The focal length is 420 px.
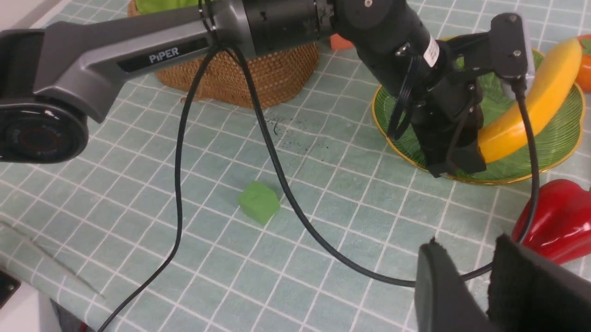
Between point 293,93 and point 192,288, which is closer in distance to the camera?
point 192,288

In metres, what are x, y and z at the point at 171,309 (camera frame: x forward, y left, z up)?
(0.478, 0.152, -0.155)

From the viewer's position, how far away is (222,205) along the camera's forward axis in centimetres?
54.9

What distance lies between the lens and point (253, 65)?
1.844 ft

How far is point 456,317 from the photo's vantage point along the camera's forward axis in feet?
0.25

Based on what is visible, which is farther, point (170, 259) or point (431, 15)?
point (431, 15)

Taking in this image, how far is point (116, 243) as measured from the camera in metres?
0.54

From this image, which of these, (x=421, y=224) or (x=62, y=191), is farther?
(x=62, y=191)

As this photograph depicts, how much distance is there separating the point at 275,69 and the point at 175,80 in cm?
18.9

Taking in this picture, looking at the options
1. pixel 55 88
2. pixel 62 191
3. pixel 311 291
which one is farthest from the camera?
pixel 62 191

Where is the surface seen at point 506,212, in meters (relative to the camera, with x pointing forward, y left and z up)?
(0.481, -0.231, -0.044)

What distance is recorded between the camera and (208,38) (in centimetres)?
32.6

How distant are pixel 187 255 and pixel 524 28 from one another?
431 mm

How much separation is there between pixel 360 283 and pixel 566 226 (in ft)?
0.68

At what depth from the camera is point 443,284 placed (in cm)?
8.5

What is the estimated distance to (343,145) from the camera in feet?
1.88

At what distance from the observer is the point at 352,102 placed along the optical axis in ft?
2.03

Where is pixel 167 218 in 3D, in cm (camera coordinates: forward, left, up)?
(55.1, 18.0, -5.9)

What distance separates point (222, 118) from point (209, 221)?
0.583 feet

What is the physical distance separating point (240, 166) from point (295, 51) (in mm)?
179

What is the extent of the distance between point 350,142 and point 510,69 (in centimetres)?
24.9

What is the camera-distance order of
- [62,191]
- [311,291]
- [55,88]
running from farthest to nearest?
[62,191] > [311,291] > [55,88]

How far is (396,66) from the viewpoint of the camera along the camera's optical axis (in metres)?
0.36
